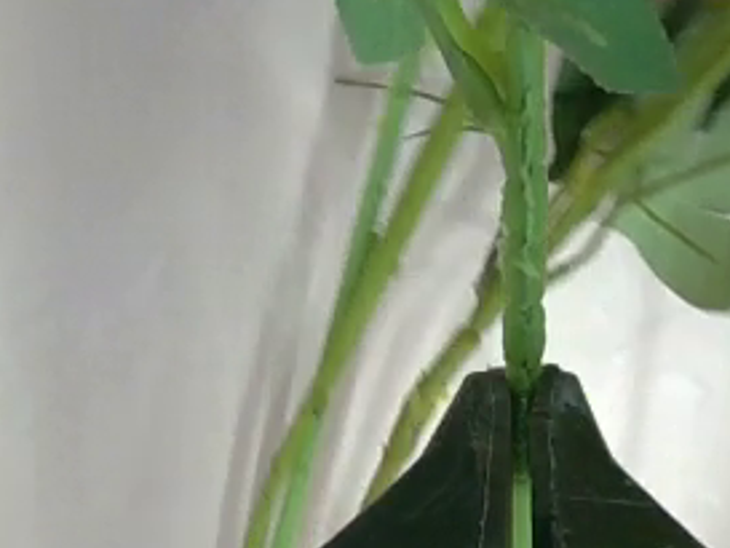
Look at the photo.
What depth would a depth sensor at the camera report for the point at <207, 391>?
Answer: 267mm
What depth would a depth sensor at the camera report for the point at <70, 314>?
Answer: 257mm
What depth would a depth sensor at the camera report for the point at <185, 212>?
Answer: 248mm
